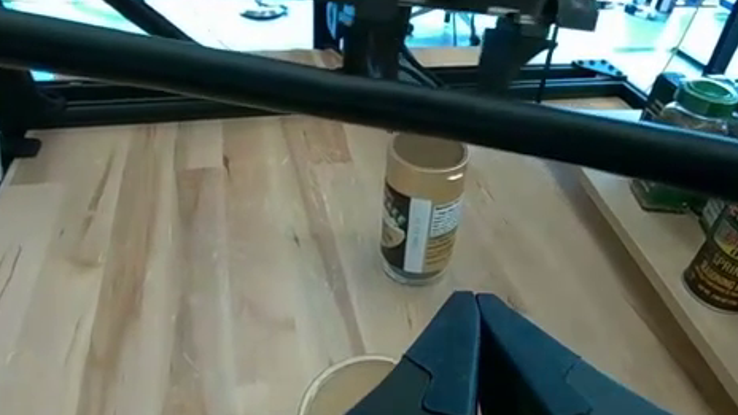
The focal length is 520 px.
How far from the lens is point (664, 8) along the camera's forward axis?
3412mm

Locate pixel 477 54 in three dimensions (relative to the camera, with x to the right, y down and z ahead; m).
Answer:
(0.167, -0.230, 0.774)

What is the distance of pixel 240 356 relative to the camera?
35.7 cm

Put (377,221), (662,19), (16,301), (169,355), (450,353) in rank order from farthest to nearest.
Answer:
(662,19), (377,221), (16,301), (169,355), (450,353)

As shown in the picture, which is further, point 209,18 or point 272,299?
point 209,18

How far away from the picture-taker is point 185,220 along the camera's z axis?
468mm

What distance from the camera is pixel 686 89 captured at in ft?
1.23

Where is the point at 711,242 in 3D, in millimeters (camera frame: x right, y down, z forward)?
(238, 24, 331)

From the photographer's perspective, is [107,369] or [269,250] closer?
[107,369]

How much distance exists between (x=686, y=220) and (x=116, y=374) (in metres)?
0.45

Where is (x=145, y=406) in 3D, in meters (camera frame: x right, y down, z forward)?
(-0.135, 0.122, 0.327)

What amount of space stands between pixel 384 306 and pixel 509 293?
0.10 meters

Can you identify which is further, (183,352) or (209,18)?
(209,18)

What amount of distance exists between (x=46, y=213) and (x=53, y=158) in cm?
9.2

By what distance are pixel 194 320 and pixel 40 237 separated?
0.539 feet

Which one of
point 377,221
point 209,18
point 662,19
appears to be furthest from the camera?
point 662,19

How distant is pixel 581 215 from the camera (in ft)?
1.61

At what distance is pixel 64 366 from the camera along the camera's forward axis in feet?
1.15

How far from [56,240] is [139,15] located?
233mm

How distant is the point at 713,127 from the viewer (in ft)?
1.22

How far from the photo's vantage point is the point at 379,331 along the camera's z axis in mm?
375

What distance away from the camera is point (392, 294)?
0.40 m

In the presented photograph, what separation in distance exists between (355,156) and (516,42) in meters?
0.27
